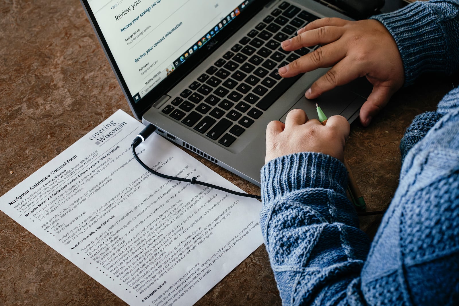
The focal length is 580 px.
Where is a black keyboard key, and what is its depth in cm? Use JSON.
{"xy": [276, 91], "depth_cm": 81.3}
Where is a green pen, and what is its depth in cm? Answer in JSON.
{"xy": [351, 181], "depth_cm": 71.4}
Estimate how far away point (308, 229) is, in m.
0.634
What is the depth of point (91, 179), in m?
0.773
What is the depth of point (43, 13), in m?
0.963
